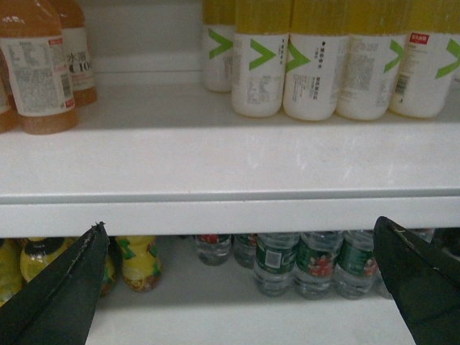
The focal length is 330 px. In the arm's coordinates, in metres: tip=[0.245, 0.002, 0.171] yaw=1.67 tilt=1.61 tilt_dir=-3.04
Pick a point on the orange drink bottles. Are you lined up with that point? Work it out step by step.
Orange drink bottles: pixel (33, 53)
Going straight down, the gripper lands: below the picture
Gap right in the picture ≈ -0.188 m
Gap up in the picture ≈ 0.275 m
Picture right, in the arm's axes = (cos(yaw), sin(yaw)) = (cos(1.67), sin(1.67)) = (-0.099, 0.995)
Picture up, in the arm's axes = (-sin(yaw), cos(yaw)) = (-0.995, -0.099)
Move = gap right × picture right + gap up × picture up = -0.188 × (-0.099, 0.995) + 0.275 × (-0.995, -0.099) = (-0.255, -0.214) m
New position = tip + move = (0.245, 0.002) + (-0.255, -0.214) = (-0.010, -0.212) m
Distance to move = √((-0.255)² + (-0.214)²) = 0.333 m
Lined up (within 0.02 m)? 0.333 ≥ 0.02, so no
